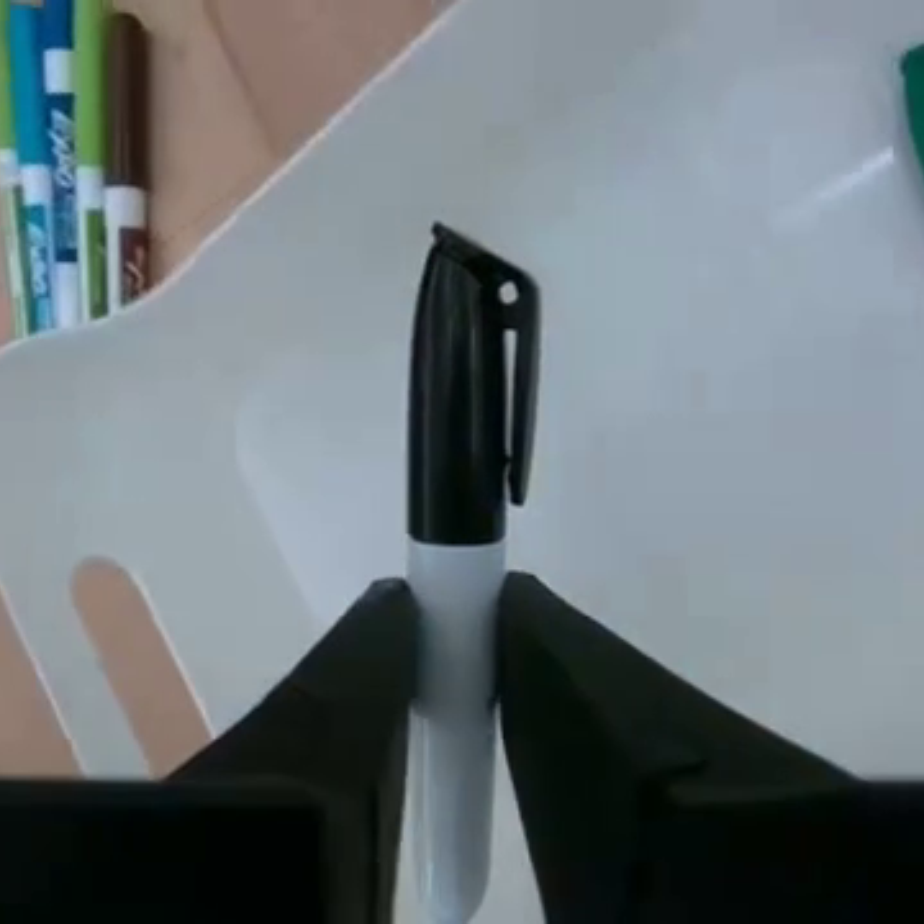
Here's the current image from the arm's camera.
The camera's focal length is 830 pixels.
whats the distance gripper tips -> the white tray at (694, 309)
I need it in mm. 97 millimetres
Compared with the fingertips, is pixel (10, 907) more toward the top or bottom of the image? bottom
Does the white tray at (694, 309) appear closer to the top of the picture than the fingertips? yes
